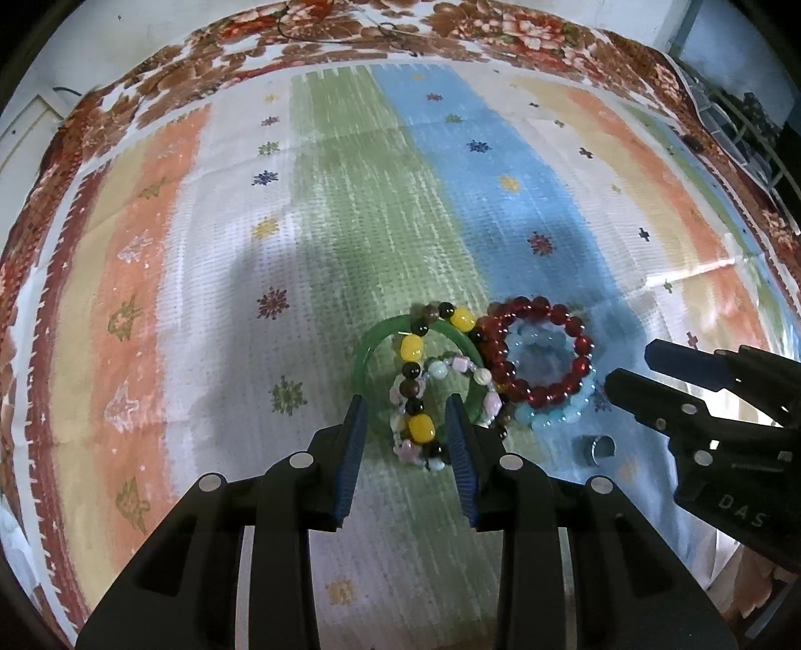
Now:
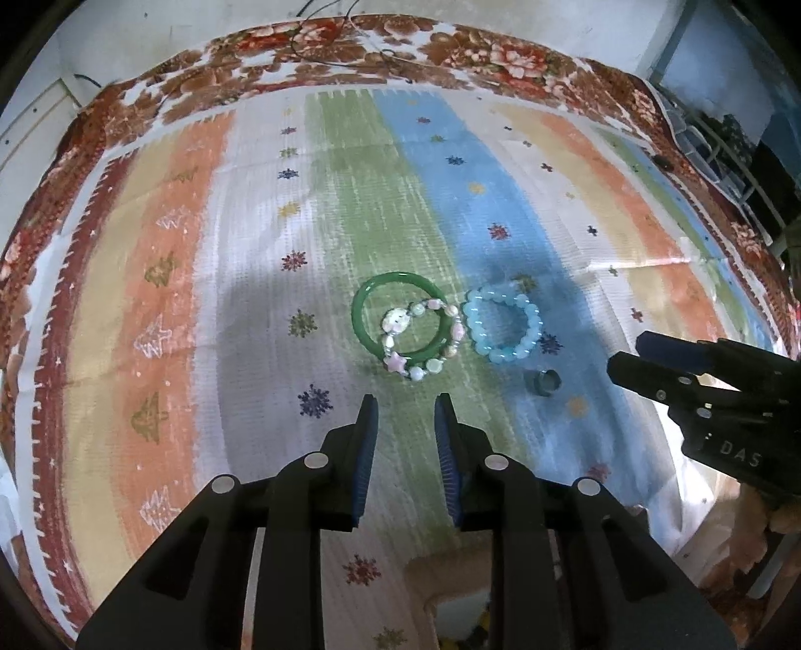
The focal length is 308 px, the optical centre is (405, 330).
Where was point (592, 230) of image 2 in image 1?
[644, 234]
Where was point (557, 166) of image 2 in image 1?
[597, 151]
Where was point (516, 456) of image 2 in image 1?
hidden
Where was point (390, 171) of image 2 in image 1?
[395, 165]
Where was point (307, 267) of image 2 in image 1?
[290, 312]
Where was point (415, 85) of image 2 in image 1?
[421, 58]
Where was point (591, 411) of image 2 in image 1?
[642, 475]
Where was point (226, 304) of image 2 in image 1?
[194, 367]
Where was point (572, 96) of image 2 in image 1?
[594, 69]
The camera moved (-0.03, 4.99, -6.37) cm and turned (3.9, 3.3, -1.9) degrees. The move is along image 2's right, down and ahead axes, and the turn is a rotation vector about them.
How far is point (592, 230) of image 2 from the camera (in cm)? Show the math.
Same point in image 1: (644, 234)
Lens distortion: too large to triangulate
Depth by eye ≈ 31.3 cm
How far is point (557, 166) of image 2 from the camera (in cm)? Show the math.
Same point in image 1: (597, 151)
Lens distortion: too large to triangulate
Depth by eye ≈ 36.6 cm
